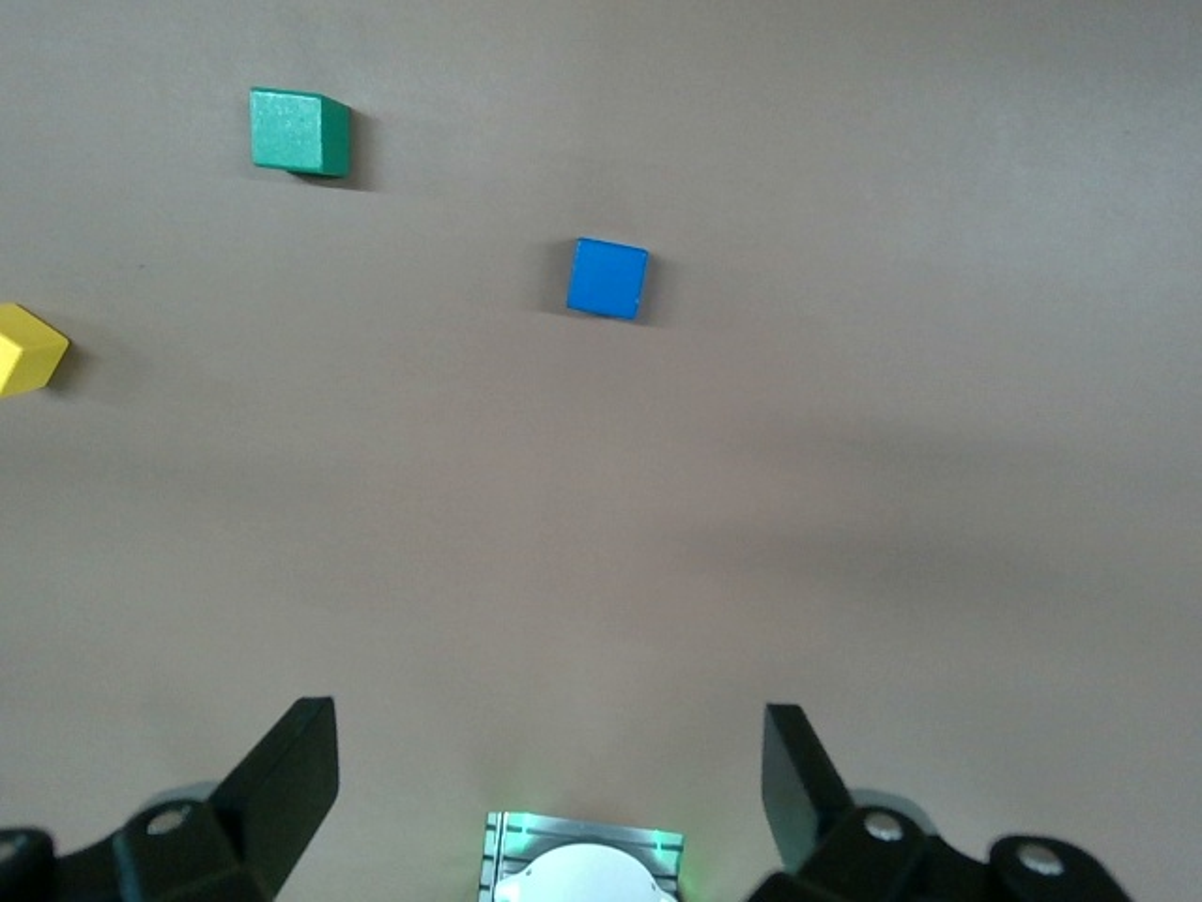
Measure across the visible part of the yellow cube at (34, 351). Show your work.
True span: about 5.6 cm
Endpoints: (34, 316), (34, 388)
Span in pixels = 388 - 316 = 72 px
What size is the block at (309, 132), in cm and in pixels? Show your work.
True span: about 6.5 cm
Endpoints: (250, 127), (349, 137)
Span in pixels = sqrt((349 - 250)^2 + (137 - 127)^2) = 100 px
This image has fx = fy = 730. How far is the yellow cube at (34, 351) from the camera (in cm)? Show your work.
Distance = focal length * true span / span in pixels = 730 * 5.6 / 72 = 56.8 cm
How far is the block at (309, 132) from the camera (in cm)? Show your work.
Distance = focal length * true span / span in pixels = 730 * 6.5 / 100 = 47.5 cm
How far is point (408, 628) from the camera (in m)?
0.656
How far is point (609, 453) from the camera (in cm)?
60.4
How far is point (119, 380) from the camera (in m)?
0.591
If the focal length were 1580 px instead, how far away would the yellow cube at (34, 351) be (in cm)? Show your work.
Distance = focal length * true span / span in pixels = 1580 * 5.6 / 72 = 122.9 cm
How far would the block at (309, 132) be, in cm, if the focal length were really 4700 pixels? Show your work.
Distance = focal length * true span / span in pixels = 4700 * 6.5 / 100 = 305.5 cm
